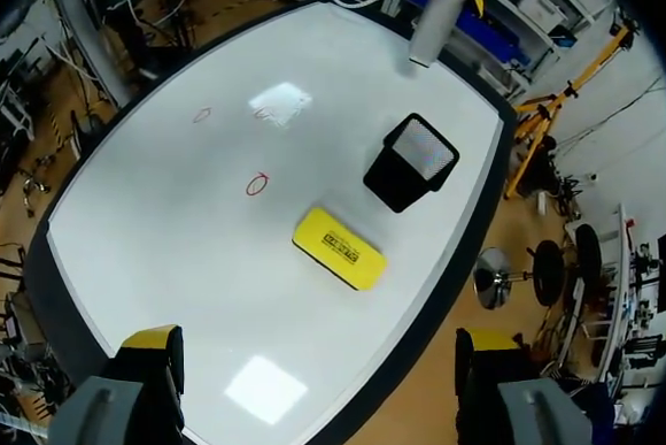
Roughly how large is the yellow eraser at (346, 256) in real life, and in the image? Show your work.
Actual size ≈ 11.0 cm
Endpoints: (302, 222), (377, 279)
Apparent size = √((377 − 302)² + (279 − 222)²) = 94 px
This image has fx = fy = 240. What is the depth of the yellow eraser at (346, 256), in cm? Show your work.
Distance = focal length × actual size ÷ apparent size = 240 × 11.0 ÷ 94 = 28.1 cm
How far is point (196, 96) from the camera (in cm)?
33.8
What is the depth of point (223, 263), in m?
0.28
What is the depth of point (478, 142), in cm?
38.9
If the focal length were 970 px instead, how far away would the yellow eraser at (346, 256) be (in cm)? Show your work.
Distance = focal length × actual size ÷ apparent size = 970 × 11.0 ÷ 94 = 113.5 cm
